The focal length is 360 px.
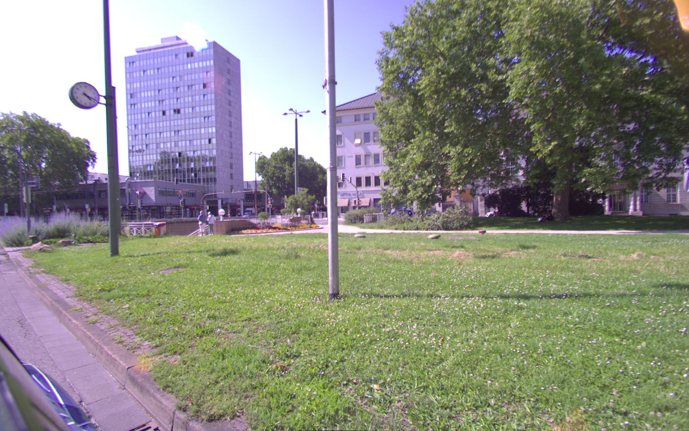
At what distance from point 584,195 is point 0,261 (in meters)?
40.8

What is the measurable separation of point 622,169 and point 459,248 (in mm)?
15202

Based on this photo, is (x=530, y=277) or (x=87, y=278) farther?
(x=87, y=278)

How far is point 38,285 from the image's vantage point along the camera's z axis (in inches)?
290

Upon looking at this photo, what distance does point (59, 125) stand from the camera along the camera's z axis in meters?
71.7

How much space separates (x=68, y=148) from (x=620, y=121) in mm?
88421

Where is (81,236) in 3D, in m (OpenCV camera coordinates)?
(-13.66, 1.14, 19.01)

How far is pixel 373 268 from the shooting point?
6.97 m

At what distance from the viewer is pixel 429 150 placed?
25.1 meters

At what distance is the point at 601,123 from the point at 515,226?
760cm

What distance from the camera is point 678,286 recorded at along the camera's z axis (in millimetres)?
4986

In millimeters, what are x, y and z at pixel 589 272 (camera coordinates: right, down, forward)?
(4276, 967, 6130)

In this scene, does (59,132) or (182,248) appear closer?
(182,248)

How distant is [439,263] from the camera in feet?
23.6

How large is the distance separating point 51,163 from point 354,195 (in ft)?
215

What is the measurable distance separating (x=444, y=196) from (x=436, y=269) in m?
23.4

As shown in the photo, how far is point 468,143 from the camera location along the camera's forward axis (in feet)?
81.4

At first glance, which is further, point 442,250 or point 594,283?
point 442,250

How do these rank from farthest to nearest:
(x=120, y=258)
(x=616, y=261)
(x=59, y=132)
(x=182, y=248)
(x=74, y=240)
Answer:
(x=59, y=132)
(x=74, y=240)
(x=182, y=248)
(x=120, y=258)
(x=616, y=261)

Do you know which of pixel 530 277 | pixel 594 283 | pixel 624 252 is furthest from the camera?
pixel 624 252

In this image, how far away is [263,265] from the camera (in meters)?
7.66

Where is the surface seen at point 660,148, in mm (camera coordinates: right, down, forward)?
(16095, -3204, 17955)

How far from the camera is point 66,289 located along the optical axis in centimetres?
675
